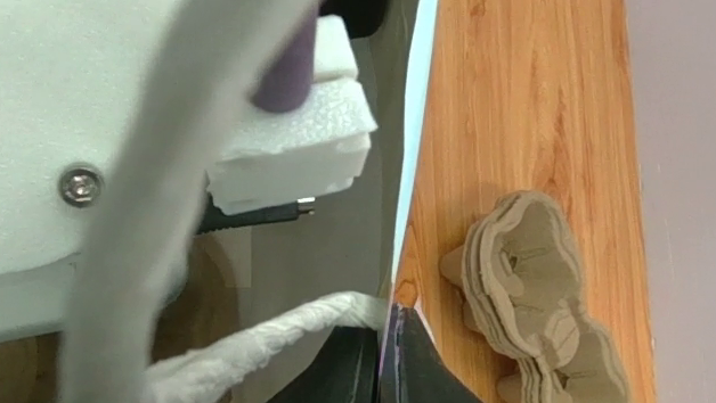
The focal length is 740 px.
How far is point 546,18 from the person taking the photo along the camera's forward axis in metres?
0.667

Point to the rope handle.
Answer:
[171, 175]

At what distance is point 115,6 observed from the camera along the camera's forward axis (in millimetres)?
86

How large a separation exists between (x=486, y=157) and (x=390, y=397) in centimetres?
49.8

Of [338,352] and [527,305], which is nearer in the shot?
[338,352]

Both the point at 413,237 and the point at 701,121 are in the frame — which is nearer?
the point at 413,237

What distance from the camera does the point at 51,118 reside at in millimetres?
86

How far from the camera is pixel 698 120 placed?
69.7cm

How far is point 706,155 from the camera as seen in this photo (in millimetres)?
688

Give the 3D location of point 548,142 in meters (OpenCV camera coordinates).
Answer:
(0.167, -0.051, 0.642)

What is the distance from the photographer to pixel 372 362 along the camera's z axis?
0.111 meters

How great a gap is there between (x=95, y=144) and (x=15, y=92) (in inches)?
0.40

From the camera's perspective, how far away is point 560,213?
532 mm

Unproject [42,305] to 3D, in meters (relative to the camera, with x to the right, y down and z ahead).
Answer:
(-0.041, 0.014, 0.097)

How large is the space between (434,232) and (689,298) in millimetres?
313

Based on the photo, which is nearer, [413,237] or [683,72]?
[413,237]

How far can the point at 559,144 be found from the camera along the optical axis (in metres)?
0.653

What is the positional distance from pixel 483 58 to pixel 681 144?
0.246m
